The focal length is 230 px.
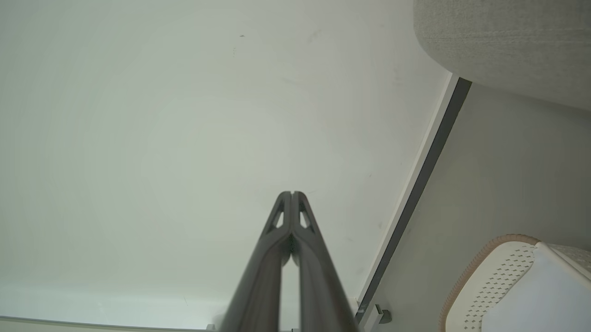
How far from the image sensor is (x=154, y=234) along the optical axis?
0.79 meters

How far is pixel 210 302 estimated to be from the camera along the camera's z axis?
3.318 feet

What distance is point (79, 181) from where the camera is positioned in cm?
66.1

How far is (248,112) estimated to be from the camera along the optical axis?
589 millimetres

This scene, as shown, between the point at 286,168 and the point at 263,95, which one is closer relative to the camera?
the point at 263,95

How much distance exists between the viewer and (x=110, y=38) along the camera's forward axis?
0.48 metres

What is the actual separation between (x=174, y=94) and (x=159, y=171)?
0.24 meters

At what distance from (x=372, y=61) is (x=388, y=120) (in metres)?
0.16

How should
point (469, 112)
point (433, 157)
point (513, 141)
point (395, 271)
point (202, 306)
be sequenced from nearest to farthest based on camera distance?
point (513, 141) → point (469, 112) → point (433, 157) → point (395, 271) → point (202, 306)

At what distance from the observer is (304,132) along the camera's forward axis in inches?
24.58

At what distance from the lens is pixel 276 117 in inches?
23.57

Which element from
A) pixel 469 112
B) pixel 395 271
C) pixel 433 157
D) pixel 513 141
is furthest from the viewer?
pixel 395 271

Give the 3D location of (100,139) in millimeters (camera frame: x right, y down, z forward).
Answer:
(-531, -119, 601)

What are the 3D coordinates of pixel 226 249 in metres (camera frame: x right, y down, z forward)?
(-0.255, 0.246, 0.843)

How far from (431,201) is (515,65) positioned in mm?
591

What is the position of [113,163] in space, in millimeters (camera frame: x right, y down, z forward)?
(-526, -56, 641)

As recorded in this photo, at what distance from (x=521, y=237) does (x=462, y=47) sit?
0.912ft

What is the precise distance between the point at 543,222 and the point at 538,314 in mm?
167

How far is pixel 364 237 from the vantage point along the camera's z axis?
2.780ft

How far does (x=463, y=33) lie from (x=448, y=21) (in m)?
0.03

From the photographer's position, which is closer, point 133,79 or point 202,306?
point 133,79

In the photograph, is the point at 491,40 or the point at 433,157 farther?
the point at 433,157

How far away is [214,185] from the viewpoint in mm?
699
